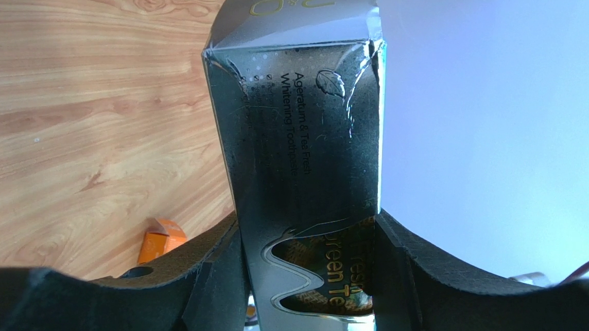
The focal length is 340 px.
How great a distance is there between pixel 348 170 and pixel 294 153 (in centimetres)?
1.6

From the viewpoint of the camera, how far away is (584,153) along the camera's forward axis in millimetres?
641

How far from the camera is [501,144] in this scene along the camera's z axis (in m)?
0.683

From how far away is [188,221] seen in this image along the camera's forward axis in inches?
17.47

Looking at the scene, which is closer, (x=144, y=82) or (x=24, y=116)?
(x=24, y=116)

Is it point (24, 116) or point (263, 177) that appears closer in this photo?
point (263, 177)

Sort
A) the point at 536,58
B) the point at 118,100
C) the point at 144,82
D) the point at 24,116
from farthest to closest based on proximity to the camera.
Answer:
the point at 536,58 → the point at 144,82 → the point at 118,100 → the point at 24,116

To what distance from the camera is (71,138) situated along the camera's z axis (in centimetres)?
28.1

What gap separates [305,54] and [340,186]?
0.039 metres

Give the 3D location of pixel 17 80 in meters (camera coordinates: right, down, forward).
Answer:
(-0.192, -0.059, 0.241)

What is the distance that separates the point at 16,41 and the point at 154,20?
14.3 cm

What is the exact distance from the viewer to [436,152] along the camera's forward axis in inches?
28.69

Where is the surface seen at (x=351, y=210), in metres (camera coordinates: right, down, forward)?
(0.018, 0.014, 0.102)

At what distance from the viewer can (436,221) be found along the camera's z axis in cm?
78.1

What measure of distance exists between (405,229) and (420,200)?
725mm

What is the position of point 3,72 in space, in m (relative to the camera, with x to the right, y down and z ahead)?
(-0.194, -0.062, 0.232)

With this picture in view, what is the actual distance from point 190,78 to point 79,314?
41.5 cm

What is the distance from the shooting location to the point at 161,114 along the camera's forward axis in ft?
1.242

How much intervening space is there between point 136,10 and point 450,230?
2.478ft

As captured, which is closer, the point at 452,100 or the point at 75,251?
the point at 75,251

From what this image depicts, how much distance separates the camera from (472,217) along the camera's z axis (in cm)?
75.2

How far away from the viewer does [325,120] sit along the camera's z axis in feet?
0.289

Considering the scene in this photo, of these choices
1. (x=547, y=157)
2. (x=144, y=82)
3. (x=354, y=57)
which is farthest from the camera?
(x=547, y=157)
